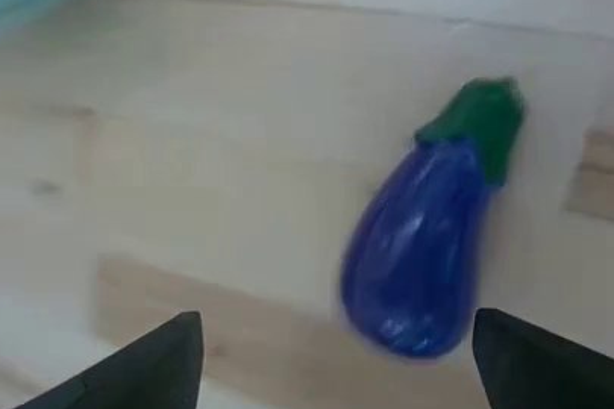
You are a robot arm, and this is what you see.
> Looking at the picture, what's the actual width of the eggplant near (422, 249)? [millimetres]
Best guess: 27 mm.
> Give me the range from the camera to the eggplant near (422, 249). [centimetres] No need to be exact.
Maybe 12 cm.
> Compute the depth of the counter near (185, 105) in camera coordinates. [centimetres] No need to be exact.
I'd estimate 16 cm.
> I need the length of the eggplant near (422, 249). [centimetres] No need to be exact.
About 7 cm, I think.
